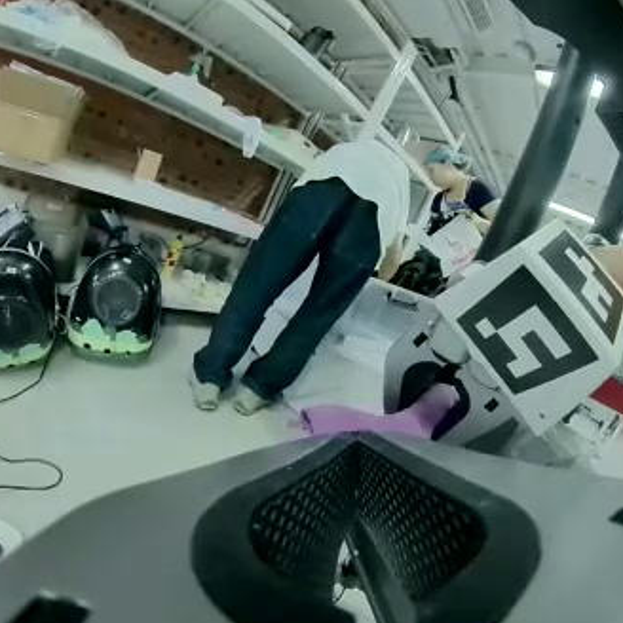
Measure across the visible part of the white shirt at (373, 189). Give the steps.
Real size ≈ 32.7 cm
Edge pixels: (323, 152), (407, 214)
Apparent size = √((407 − 323)² + (214 − 152)²) = 104 px
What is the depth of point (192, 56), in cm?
121.3
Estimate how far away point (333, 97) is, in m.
1.414
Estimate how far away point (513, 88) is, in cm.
220.4
